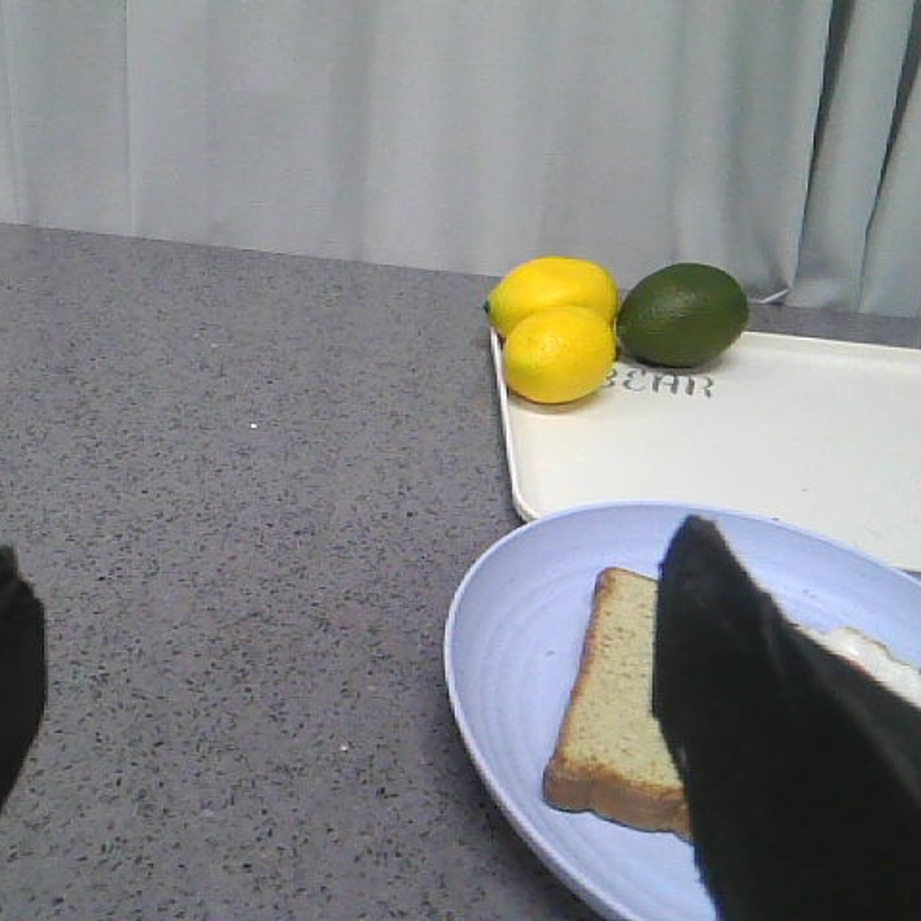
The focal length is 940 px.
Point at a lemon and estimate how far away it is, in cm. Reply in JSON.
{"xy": [557, 355], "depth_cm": 53.8}
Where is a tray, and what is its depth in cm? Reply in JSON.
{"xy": [852, 442], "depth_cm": 55.8}
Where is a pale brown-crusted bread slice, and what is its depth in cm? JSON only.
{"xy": [609, 768], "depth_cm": 30.5}
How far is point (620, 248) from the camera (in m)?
0.75
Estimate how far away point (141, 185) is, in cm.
73.7
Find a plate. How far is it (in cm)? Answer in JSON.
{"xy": [519, 613], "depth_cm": 38.4}
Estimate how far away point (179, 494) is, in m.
0.46
